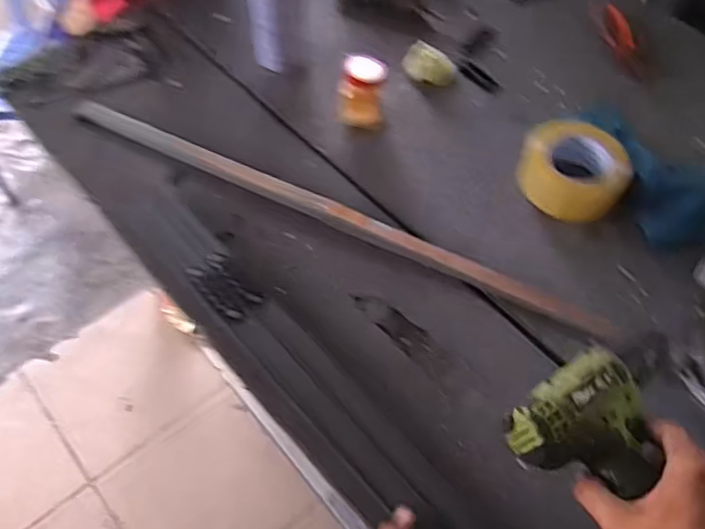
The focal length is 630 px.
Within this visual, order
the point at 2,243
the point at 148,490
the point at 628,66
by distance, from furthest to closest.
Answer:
the point at 2,243 → the point at 148,490 → the point at 628,66

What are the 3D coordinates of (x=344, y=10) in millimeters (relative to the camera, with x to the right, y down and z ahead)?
(-13, -405, 1003)

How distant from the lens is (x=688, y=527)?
1.379ft

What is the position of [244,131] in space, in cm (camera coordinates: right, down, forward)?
(-14.1, -17.4, 82.9)

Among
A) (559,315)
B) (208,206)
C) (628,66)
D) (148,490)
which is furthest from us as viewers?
(148,490)

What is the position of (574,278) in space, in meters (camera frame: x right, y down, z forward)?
(0.252, 0.015, 0.704)

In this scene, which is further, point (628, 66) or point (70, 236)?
point (70, 236)

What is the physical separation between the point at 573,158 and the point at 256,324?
0.42 m

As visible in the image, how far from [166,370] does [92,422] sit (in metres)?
0.23

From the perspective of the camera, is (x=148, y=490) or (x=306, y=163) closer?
(x=306, y=163)

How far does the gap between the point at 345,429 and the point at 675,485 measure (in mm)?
309

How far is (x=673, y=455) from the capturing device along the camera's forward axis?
0.46 metres

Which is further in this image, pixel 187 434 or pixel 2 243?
pixel 2 243

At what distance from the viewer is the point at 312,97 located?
0.86 m

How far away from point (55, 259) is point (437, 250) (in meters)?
1.60

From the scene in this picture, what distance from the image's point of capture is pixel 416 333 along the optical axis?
0.67 metres

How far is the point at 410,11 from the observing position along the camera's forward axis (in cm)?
94.8

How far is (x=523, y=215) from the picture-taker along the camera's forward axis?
0.74 metres

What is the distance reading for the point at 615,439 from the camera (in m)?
0.50

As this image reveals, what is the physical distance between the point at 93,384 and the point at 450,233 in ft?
4.46

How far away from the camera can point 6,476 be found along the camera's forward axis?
63.84 inches

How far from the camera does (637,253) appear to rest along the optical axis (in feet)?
2.35

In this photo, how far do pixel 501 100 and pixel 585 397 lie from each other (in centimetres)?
48.7
